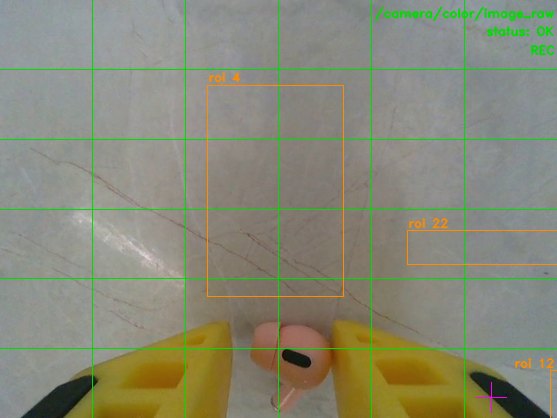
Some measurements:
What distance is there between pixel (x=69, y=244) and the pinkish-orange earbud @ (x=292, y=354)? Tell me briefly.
Going straight from pixel (x=69, y=244) to the pinkish-orange earbud @ (x=292, y=354) covers 65 mm.
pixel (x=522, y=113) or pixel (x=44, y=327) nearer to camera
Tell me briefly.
Comparing pixel (x=522, y=113) and pixel (x=44, y=327), the smaller distance from the camera belongs to pixel (x=522, y=113).
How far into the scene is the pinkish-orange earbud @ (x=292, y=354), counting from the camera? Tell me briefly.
Seen from the camera, the pinkish-orange earbud @ (x=292, y=354) lies at a depth of 84 mm.
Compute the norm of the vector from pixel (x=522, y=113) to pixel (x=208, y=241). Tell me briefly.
Measured in 3D, the distance from pixel (x=522, y=113) to pixel (x=208, y=241) is 76 mm.
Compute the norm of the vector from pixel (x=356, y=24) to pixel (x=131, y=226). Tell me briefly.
The real-world distance between pixel (x=356, y=24) and pixel (x=131, y=226) is approximately 70 mm.
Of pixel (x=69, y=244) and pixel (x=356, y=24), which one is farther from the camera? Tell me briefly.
Of pixel (x=356, y=24) and pixel (x=69, y=244), the one sitting further away is pixel (x=69, y=244).
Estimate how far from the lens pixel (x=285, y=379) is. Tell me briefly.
Pixel (x=285, y=379) sits 87 mm from the camera.
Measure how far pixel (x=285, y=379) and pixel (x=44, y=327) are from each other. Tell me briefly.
Measured in 3D, the distance from pixel (x=285, y=379) to pixel (x=44, y=327) is 75 mm.
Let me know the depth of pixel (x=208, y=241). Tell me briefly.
The estimated depth of pixel (x=208, y=241) from the camera is 88 mm.
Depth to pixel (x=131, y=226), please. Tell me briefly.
The distance from the camera to pixel (x=131, y=226) is 88 mm.
